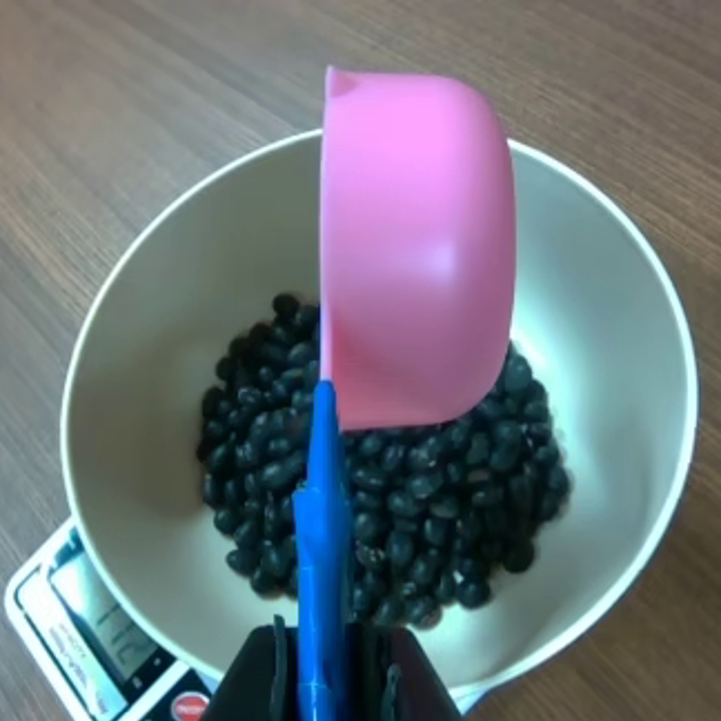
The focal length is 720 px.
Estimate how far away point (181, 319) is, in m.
0.242
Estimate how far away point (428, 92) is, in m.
0.133
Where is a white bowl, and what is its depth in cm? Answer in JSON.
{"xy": [223, 254], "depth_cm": 24.2}
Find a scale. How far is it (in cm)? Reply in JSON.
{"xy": [134, 697], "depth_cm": 25.4}
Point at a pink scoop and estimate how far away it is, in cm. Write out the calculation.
Position in the image: (417, 165)
Edge pixels: (418, 76), (418, 423)
Size in the image = 423 - 76 = 347 px
True size ≈ 6.5 cm
Depth = focal length · true size / size in the image = 720 · 6.5 / 347 = 13.5 cm
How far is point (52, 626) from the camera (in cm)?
27.1
